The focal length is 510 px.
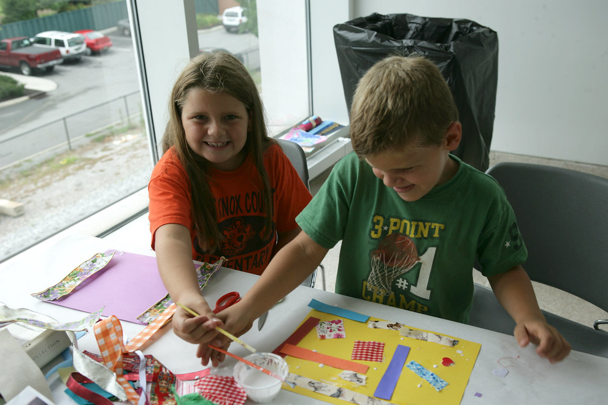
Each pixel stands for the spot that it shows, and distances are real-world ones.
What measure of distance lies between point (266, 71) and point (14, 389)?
8.59ft

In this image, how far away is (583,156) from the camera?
10.7ft

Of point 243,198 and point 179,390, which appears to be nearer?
point 179,390

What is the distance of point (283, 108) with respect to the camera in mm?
3390

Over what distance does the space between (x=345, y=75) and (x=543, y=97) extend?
1.53m

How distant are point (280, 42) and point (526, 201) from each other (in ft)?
7.43

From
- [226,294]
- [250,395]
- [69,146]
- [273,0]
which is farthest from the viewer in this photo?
[273,0]

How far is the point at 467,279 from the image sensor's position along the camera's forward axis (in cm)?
111

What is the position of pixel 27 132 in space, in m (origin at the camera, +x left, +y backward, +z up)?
(1.00, -1.86, 0.25)

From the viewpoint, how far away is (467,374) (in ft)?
2.75

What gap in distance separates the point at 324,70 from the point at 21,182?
2.18 metres

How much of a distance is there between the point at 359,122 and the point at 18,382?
71cm

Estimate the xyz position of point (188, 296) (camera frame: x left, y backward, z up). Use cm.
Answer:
(22, -98, -18)

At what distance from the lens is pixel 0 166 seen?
5.87 feet

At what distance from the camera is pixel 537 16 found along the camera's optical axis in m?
3.09

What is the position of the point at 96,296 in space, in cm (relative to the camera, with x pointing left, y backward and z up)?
(44, -108, -20)

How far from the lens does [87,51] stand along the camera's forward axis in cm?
203

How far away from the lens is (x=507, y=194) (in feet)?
4.48

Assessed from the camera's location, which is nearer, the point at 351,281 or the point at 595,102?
the point at 351,281

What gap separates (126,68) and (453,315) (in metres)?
1.72

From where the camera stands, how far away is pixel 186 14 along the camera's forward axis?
2.04 meters

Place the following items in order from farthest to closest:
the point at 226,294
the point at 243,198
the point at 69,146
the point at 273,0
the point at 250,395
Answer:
the point at 273,0 → the point at 69,146 → the point at 243,198 → the point at 226,294 → the point at 250,395

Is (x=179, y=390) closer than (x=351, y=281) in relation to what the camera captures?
Yes
